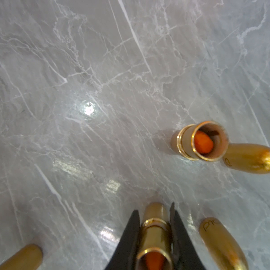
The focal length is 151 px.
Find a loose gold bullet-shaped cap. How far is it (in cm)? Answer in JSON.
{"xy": [222, 242], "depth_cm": 9.3}
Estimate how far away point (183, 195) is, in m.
0.12
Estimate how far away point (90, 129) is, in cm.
12.1
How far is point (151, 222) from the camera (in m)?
0.08
